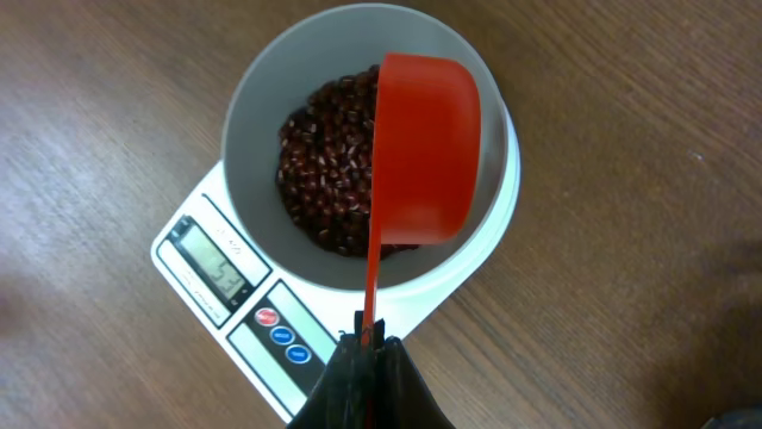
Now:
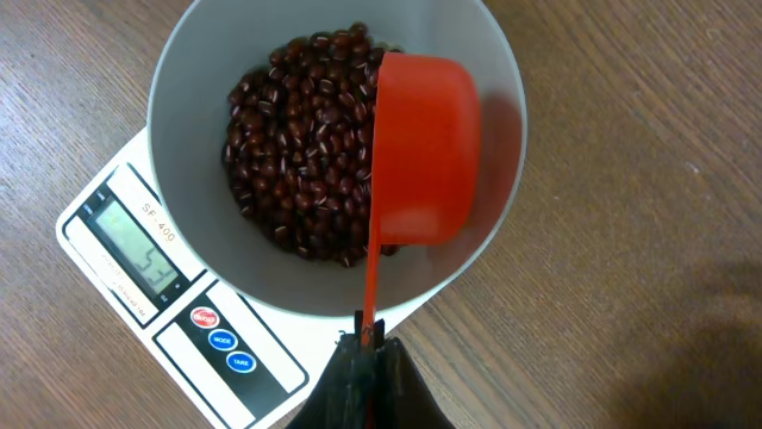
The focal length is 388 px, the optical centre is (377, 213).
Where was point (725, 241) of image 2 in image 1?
[740, 221]
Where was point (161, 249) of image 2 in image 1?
[231, 262]
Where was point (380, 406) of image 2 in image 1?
on the gripper
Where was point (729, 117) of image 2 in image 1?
[725, 106]
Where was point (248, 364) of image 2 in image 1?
[304, 355]
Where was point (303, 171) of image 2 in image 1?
[339, 184]
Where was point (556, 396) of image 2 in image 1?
[588, 379]
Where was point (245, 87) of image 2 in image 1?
[291, 124]
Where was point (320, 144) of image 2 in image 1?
[351, 162]
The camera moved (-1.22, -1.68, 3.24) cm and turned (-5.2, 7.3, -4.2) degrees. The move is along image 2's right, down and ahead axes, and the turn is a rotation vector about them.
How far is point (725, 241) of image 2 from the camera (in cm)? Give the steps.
Same point in image 1: (740, 221)
Lens distortion: small
Without the rotation = (740, 221) rotated by (5.2, -7.3, 4.2) degrees = (656, 209)
Disparity in x = 656 - 725 = -69 px
Pixels from centre = 656 - 377 = 279 px
Depth = (focal length · move right - pixels from centre · move ahead) / disparity = (388 · (-1.22) - 279 · 3.24) / (-69) = (-473.36 - 903.96) / (-69) = -1377.32 / (-69) = 20.0 cm
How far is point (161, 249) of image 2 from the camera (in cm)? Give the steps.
Same point in image 1: (231, 262)
Lens distortion: small
Without the rotation = (231, 262) rotated by (5.2, -7.3, 4.2) degrees = (170, 215)
Disparity in y = 215 - 249 = -34 px
Pixels from centre = 215 - 213 = 2 px
Depth = (focal length · move down - pixels from centre · move ahead) / disparity = (388 · (-1.68) - 2 · 3.24) / (-34) = (-651.84 - 6.48) / (-34) = -658.32 / (-34) = 19.4 cm
